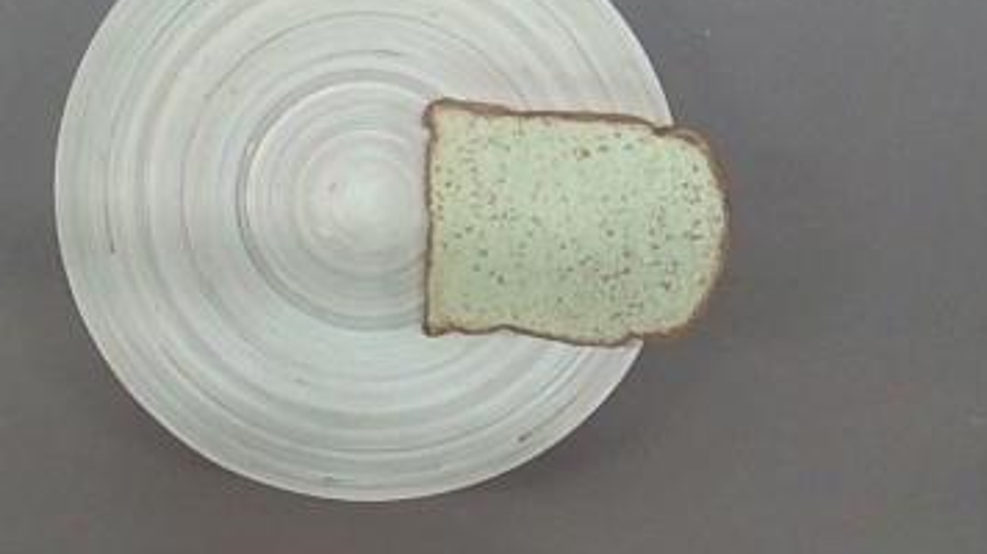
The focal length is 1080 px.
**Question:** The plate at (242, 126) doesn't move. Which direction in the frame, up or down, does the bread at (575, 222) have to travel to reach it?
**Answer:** Up.

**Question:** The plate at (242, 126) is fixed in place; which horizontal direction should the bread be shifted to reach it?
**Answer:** Left.

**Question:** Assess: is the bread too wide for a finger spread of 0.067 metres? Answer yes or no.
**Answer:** Yes.

